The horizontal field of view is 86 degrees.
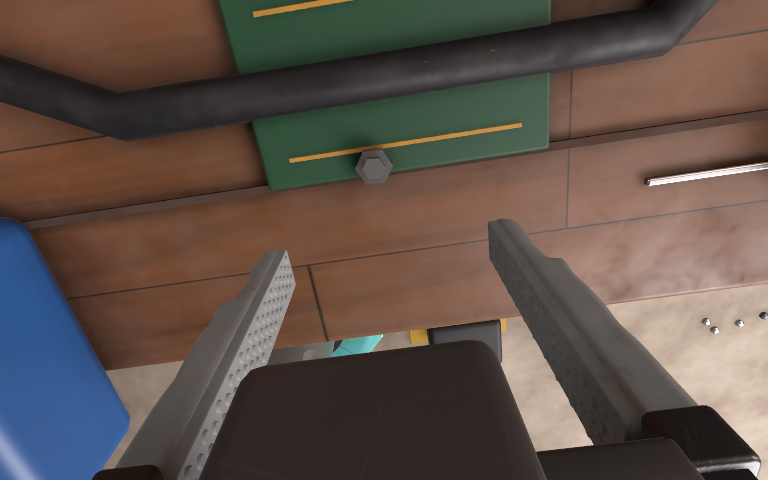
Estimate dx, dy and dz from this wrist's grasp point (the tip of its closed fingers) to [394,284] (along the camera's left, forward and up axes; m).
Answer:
(-0.007, 0.167, -0.031)

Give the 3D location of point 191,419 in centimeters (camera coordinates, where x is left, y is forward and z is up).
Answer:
(4.1, 8.8, -3.9)

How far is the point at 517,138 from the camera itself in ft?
0.92

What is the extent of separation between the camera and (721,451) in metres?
0.06

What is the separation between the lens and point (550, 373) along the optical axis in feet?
4.45

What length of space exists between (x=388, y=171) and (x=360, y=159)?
21mm

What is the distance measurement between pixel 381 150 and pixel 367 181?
0.92 inches

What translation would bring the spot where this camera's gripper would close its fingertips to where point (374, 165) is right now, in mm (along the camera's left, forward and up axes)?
(8, 107, 55)

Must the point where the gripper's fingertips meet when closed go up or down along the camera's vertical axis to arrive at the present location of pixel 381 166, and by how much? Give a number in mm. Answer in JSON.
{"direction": "up", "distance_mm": 55}

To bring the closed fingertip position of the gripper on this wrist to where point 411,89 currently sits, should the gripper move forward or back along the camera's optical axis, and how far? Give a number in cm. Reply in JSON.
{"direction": "forward", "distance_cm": 9.1}

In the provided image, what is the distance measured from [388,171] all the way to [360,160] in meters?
0.02

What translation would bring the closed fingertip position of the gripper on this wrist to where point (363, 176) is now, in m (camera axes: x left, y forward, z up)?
(0.016, 0.114, 0.049)

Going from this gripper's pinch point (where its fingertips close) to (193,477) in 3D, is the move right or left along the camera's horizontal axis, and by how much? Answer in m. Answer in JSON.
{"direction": "left", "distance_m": 0.039}

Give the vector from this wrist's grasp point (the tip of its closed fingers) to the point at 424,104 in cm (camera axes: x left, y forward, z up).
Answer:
(-2.5, 10.3, 9.5)

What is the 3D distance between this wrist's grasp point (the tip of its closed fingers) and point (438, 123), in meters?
0.14

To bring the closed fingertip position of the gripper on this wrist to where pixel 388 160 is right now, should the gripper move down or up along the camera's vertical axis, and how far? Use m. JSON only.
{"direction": "up", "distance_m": 0.059}

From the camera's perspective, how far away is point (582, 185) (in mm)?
304

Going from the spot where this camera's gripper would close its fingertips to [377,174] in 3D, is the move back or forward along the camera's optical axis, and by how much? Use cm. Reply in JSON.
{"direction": "forward", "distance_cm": 10.9}

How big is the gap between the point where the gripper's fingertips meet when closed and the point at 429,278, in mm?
171

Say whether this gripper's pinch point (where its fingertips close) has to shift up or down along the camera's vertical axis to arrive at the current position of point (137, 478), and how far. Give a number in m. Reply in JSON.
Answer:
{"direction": "down", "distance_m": 0.037}
